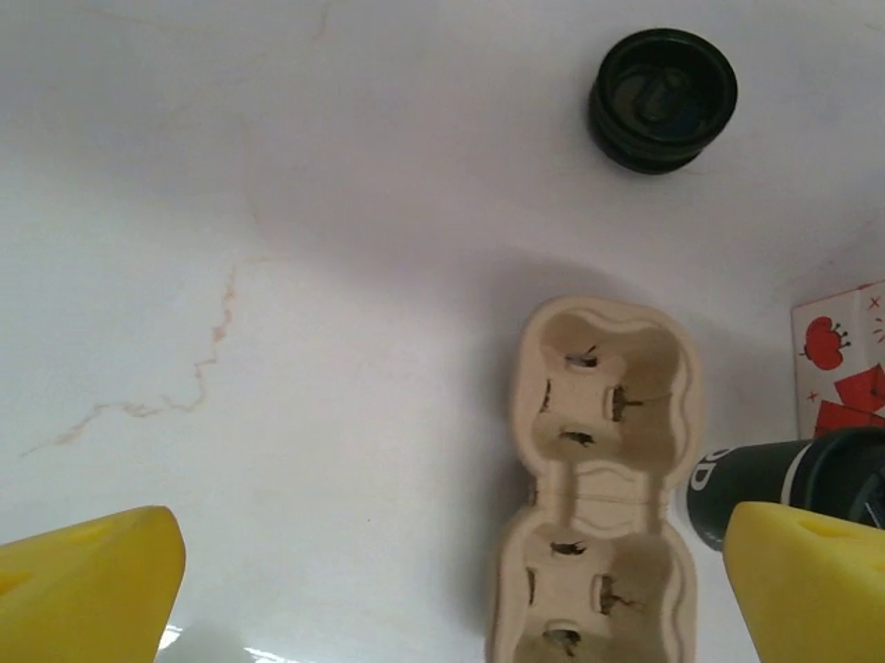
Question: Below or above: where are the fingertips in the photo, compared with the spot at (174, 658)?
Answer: above

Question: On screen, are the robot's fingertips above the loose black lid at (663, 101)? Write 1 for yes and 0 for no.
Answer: 0

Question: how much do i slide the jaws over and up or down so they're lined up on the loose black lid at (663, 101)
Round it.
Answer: right: 0.15 m / up: 0.05 m

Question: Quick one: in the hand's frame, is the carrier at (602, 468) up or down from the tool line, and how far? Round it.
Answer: down: 0.11 m

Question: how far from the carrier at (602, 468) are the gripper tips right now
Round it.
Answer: about 0.21 m

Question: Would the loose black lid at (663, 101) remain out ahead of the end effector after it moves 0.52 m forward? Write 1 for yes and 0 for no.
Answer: 0

